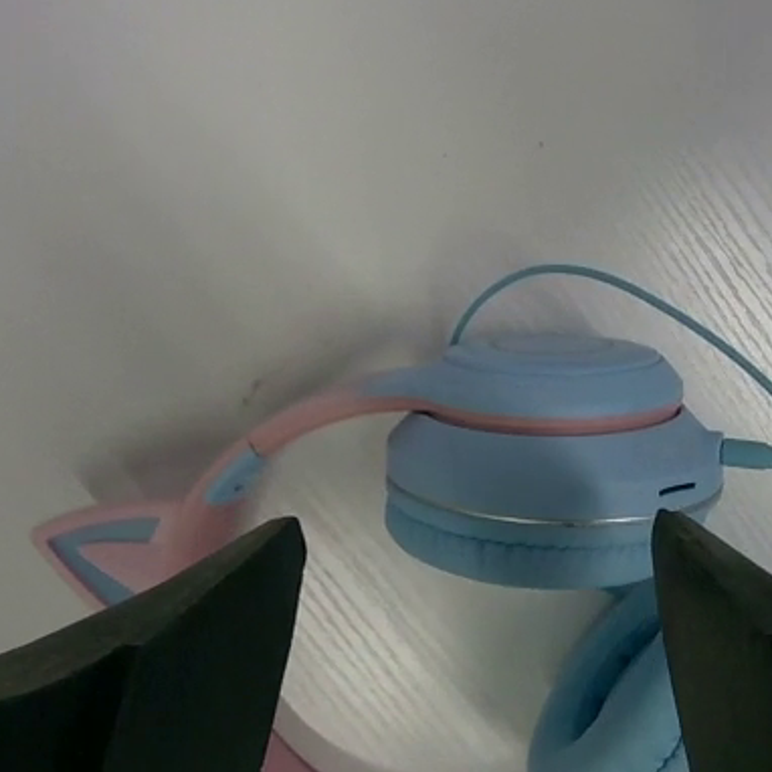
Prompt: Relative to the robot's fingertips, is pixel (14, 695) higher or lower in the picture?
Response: Lower

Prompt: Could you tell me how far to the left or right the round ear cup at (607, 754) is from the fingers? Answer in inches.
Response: Right by 1.2 in

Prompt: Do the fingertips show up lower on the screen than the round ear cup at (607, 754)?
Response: No

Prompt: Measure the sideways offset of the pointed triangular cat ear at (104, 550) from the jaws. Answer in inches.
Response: Left by 4.4 in

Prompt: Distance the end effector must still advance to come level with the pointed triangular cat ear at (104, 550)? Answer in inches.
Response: Roughly 1.6 in

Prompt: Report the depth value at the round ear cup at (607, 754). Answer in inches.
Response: Roughly 7.7 in

